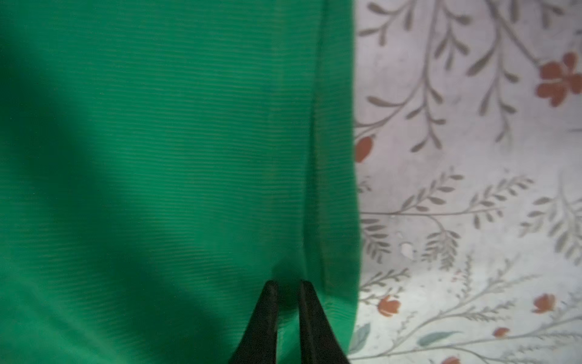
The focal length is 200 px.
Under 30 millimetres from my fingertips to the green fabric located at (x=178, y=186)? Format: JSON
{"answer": false}
